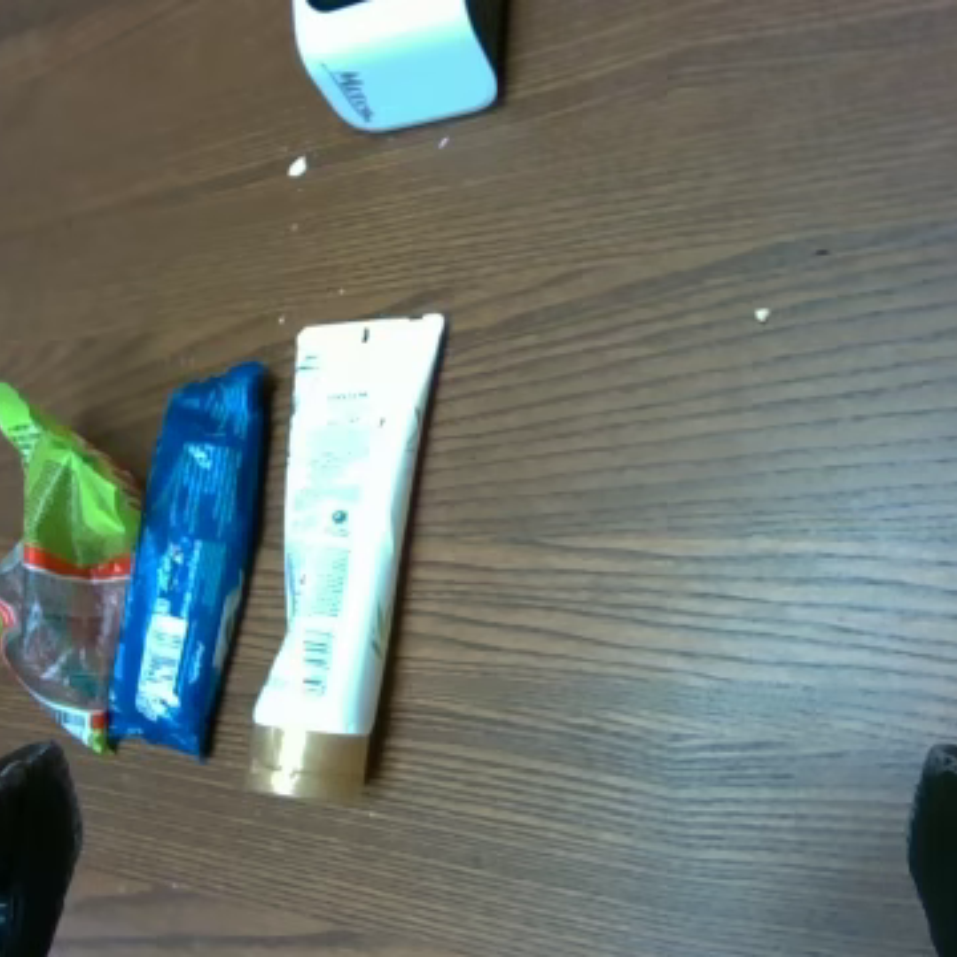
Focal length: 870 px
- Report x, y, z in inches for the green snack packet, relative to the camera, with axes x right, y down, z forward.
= (-8.0, 2.2, 15.6)
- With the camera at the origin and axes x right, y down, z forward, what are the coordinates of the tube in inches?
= (-2.2, -2.1, 15.7)
